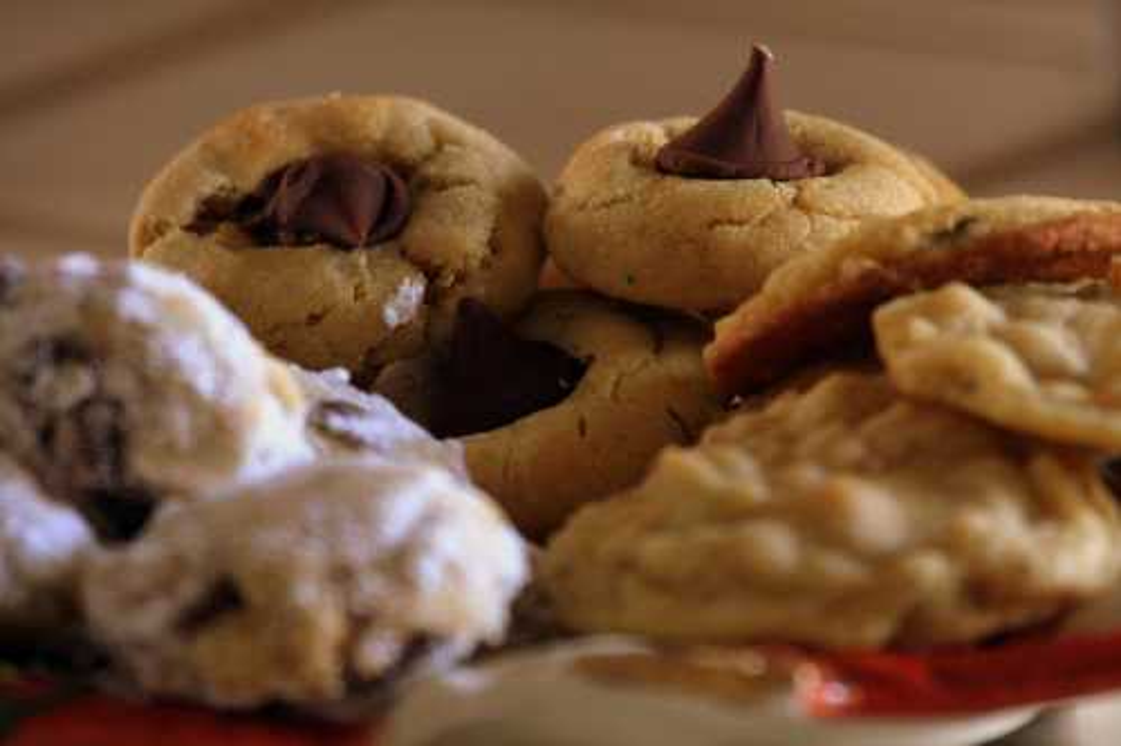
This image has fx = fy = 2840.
| est. length of the chocolate chunk at pixel (317, 204) | 3 cm |
| the chocolate kiss cookie at pixel (346, 225) estimated length | 5 cm |
| the cookie at pixel (839, 532) longest dimension | 6 cm |
| farther one between the chocolate kiss cookie at pixel (346, 225) and the cookie at pixel (839, 532) | The chocolate kiss cookie |
